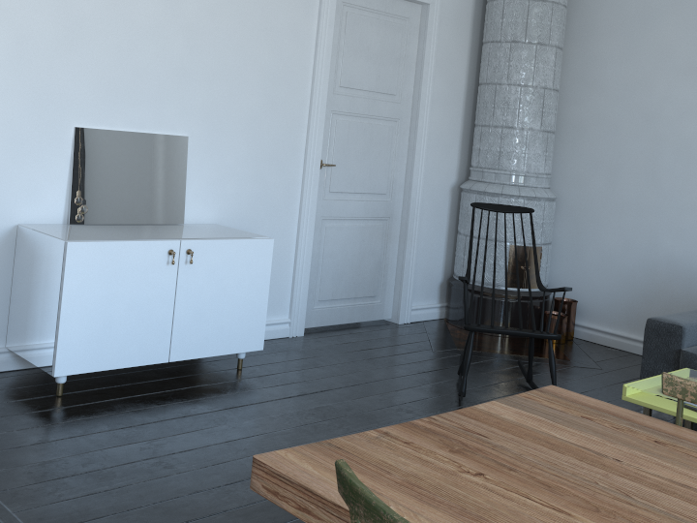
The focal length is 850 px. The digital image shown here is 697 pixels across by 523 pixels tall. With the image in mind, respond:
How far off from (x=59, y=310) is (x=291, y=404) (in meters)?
1.20

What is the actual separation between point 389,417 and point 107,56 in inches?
92.4

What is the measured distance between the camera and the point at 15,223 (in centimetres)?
425

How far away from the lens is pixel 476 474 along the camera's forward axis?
1.71m

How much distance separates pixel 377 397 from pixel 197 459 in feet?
4.22

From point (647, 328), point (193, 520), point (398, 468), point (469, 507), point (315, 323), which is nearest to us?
point (469, 507)

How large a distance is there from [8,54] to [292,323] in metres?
2.48

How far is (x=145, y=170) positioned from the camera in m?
4.67

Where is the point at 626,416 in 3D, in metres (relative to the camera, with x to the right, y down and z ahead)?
(0.67, 0.37, 2.15)

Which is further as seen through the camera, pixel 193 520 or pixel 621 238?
pixel 621 238

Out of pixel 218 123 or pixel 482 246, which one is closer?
pixel 218 123

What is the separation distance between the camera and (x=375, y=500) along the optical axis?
1.29 meters

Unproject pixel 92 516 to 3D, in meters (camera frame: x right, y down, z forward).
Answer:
(-0.84, 0.83, 2.96)

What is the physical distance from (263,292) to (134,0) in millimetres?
1737

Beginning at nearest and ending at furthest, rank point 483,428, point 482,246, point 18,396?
1. point 483,428
2. point 18,396
3. point 482,246

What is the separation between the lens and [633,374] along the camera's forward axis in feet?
18.4

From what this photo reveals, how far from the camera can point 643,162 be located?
607cm

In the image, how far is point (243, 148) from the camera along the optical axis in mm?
5139

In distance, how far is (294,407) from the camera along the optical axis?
428 cm

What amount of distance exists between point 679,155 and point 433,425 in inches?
180

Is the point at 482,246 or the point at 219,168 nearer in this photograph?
the point at 219,168

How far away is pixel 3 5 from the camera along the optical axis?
13.1 feet

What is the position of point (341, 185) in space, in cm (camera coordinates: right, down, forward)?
(-5, -52, 583)
